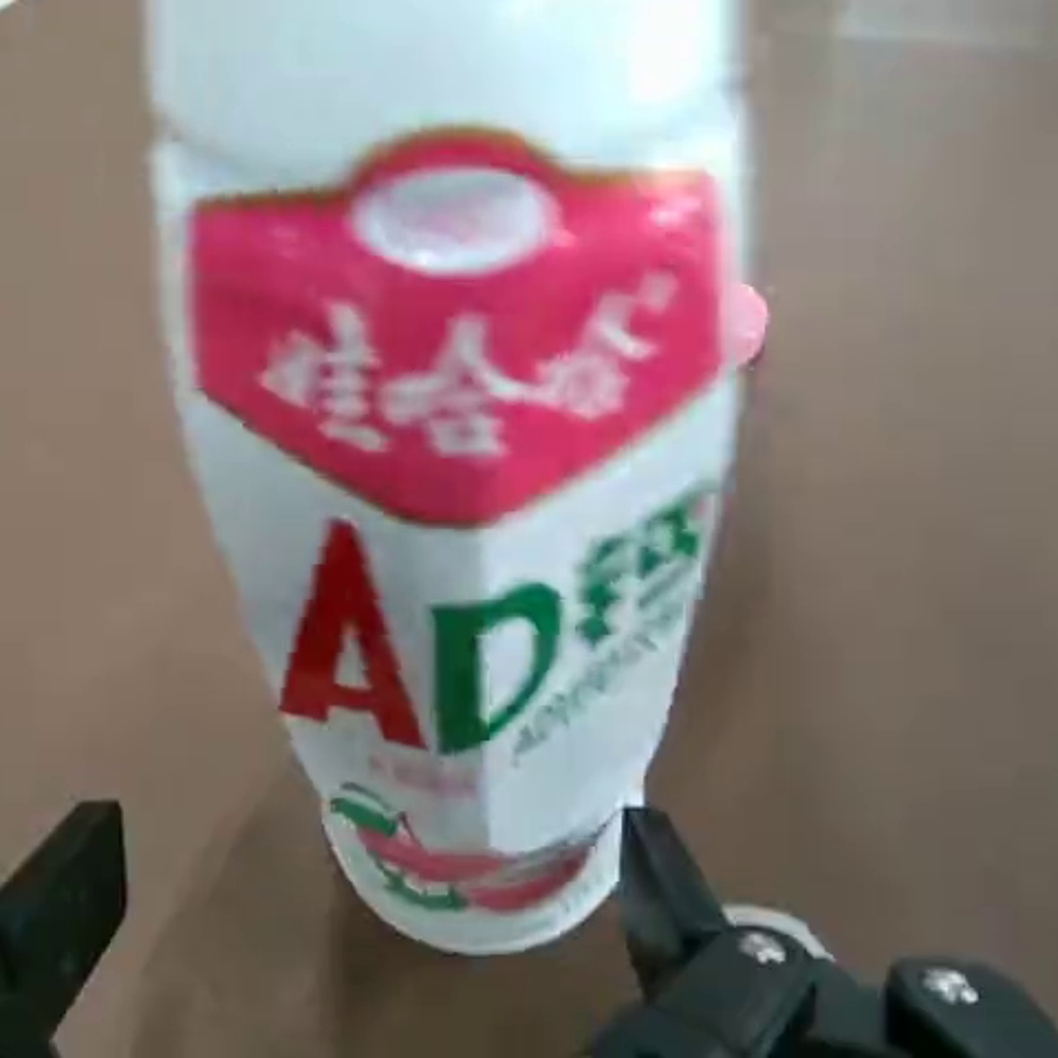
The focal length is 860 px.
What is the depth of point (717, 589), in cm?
22.5
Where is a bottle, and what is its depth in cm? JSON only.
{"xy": [455, 219], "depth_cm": 7.0}
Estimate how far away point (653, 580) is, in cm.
9.8
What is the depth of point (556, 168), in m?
0.070
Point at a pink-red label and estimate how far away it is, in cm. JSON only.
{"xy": [450, 331], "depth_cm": 7.3}
